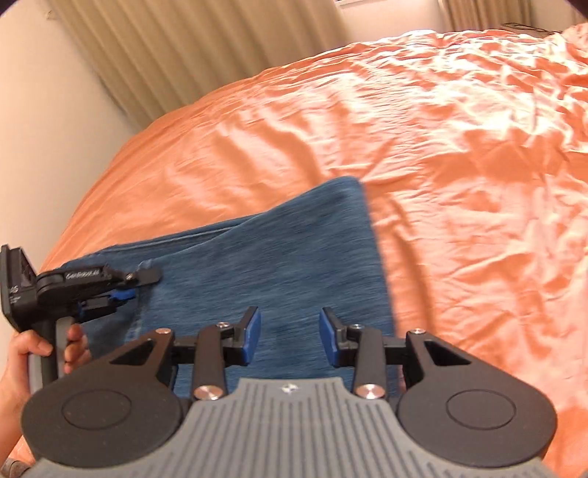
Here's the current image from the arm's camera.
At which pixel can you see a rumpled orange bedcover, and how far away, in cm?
(x=459, y=184), 22.4 centimetres
